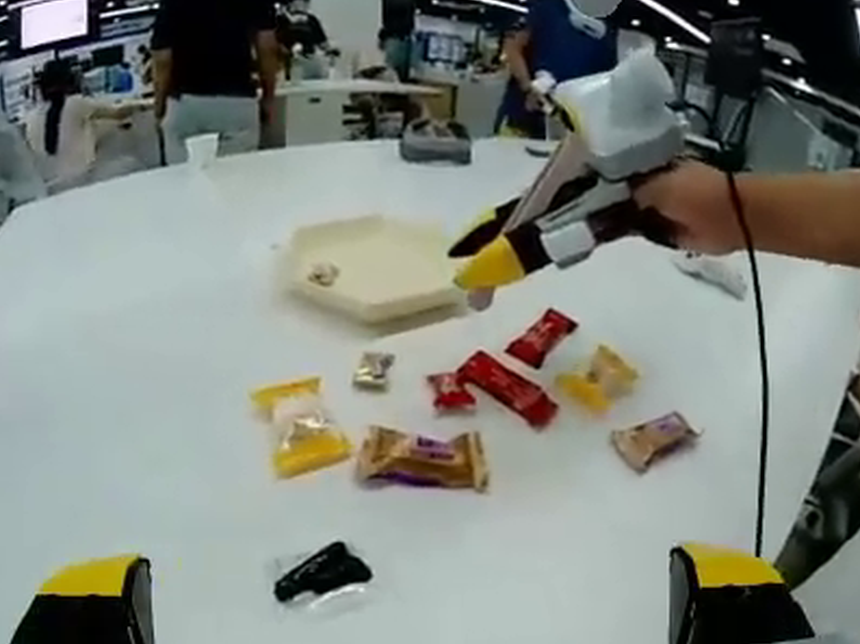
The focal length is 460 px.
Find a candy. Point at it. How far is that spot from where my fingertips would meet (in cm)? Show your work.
Where the fingertips would meet: pixel (393, 521), depth ~ 12.4 cm
Candy: pixel (527, 397), depth ~ 34.6 cm
Forward = object depth - fingertip depth = 34.6 - 12.4 = 22.2 cm
Right of the fingertips ~ 9.9 cm
Down from the fingertips ~ -0.9 cm
Distance = sqrt(forward**2 + right**2 + down**2) = sqrt(22.2**2 + 9.9**2 + (-0.9)**2) = 24.3 cm
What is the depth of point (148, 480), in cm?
26.5
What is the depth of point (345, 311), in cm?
43.2
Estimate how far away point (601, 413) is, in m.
0.352
